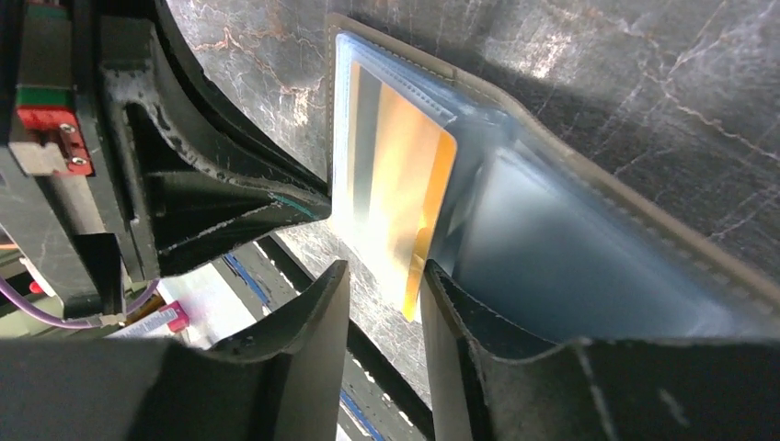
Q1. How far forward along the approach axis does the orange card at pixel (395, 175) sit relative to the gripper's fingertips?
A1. 16 mm

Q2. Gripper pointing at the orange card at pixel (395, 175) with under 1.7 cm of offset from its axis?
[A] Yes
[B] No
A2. B

